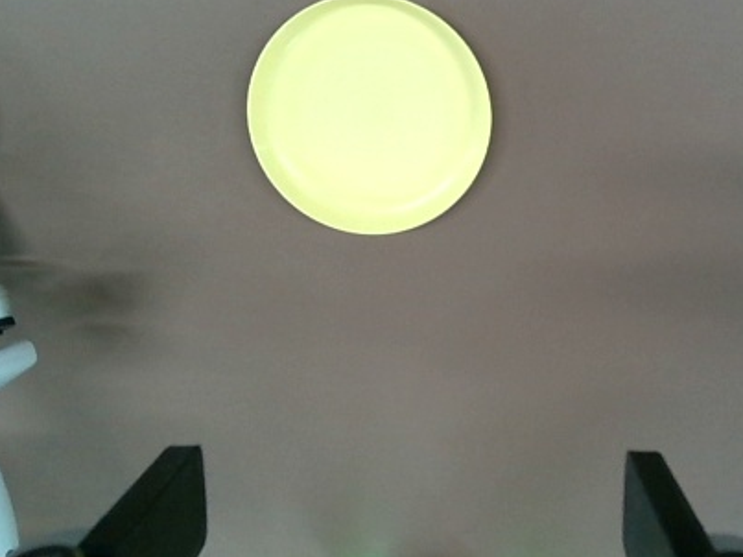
how far ahead of the gripper tips is the yellow plate at (367, 94) along its axis
Use cm.

~39.9 cm

what sideways move puts the gripper in line with the yellow plate at (367, 94), in cm?

Left by 6.3 cm

